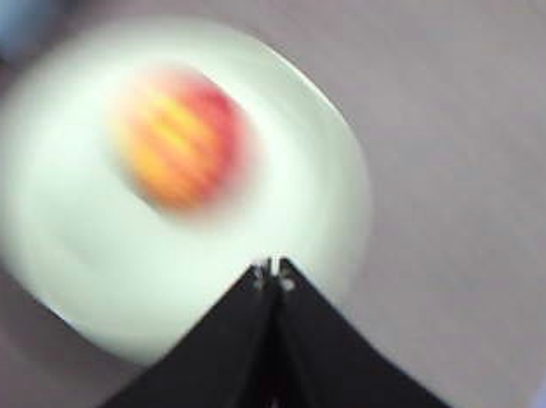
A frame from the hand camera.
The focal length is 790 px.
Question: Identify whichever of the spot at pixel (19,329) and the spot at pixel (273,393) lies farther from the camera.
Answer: spot at pixel (19,329)

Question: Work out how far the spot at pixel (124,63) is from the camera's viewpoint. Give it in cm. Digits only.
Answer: 49.1

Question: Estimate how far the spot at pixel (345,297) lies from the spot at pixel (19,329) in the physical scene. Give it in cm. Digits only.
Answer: 17.6

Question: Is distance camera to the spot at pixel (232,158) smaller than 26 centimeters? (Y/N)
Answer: N

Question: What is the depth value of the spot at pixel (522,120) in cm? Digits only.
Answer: 48.3

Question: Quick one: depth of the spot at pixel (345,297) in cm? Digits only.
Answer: 43.4

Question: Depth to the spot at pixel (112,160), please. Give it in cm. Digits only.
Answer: 48.2

